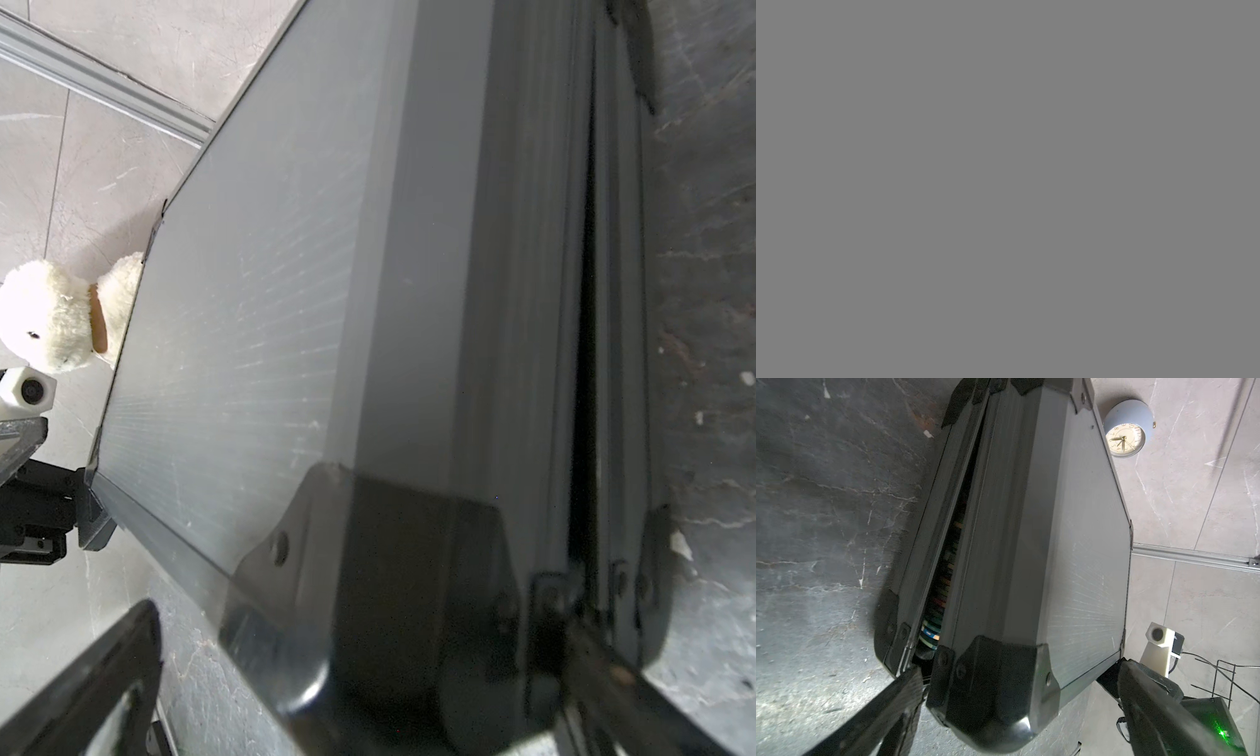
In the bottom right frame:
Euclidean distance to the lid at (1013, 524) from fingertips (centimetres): 6.7
